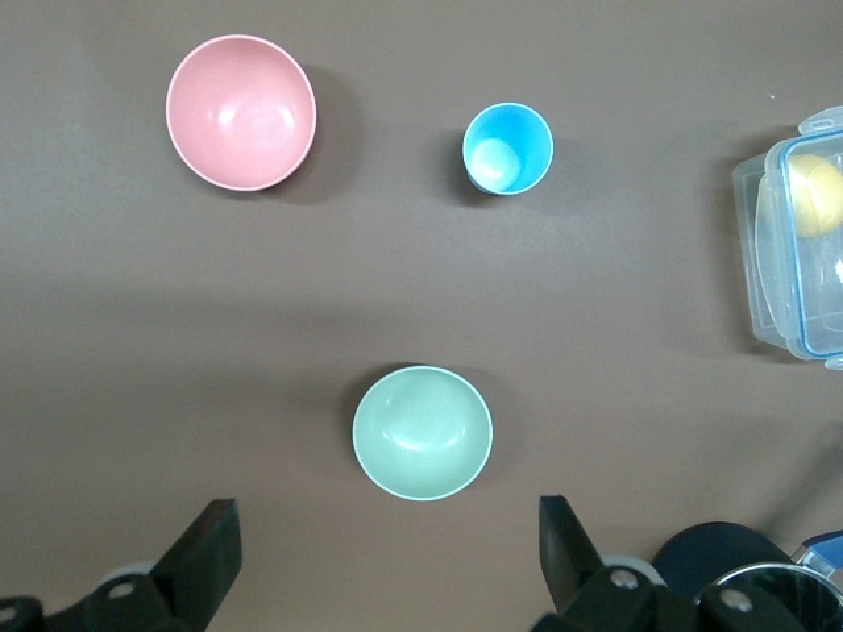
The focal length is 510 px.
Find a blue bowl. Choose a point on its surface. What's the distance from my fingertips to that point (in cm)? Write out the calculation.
Where the fingertips would meet: pixel (391, 503), depth ≈ 16.4 cm
Blue bowl: pixel (507, 141), depth ≈ 49.9 cm
Forward = object depth − fingertip depth = 49.9 − 16.4 = 33.5 cm
Right of the fingertips ≈ 9.2 cm
Down from the fingertips ≈ -23.3 cm
Distance = √(forward² + right² + down²) = √(33.5² + 9.2² + (-23.3)²) = 41.8 cm
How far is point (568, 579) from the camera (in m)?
0.12
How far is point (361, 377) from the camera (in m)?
0.54
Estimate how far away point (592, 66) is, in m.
0.50
